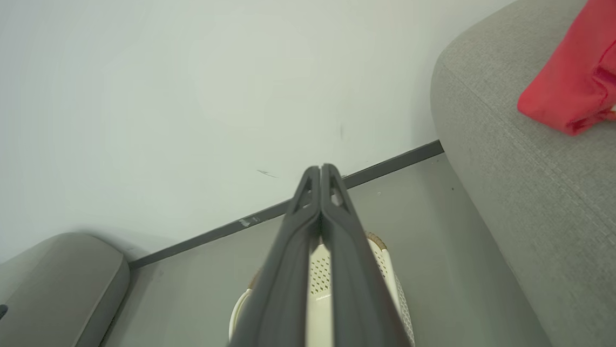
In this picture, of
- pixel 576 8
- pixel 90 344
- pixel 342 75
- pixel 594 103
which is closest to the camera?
pixel 594 103

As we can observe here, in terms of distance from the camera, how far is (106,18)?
0.505m

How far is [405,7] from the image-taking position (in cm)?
47.0

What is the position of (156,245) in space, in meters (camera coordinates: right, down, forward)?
(-0.617, 0.293, 1.095)

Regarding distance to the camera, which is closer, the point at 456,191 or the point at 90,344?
the point at 456,191

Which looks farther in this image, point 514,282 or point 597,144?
point 514,282

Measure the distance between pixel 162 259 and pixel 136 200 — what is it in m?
0.348

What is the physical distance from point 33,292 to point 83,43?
30.95 inches

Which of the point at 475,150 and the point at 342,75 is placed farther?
the point at 342,75

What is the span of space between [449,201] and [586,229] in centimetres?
45.5

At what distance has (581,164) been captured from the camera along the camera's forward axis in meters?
0.180

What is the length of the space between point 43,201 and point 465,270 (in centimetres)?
133.1

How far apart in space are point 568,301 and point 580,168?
0.097 m

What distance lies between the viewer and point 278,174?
2.566ft

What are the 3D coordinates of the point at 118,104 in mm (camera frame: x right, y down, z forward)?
(-467, -170, 647)

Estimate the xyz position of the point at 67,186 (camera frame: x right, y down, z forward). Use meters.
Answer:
(-0.803, 0.045, 0.877)

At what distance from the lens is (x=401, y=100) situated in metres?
0.600

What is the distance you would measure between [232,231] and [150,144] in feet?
1.356

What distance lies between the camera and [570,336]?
0.201 m

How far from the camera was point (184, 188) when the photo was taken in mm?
850

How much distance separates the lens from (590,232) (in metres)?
0.167

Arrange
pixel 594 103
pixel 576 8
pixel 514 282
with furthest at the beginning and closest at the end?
1. pixel 514 282
2. pixel 576 8
3. pixel 594 103

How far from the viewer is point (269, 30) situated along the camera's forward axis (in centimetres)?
51.1
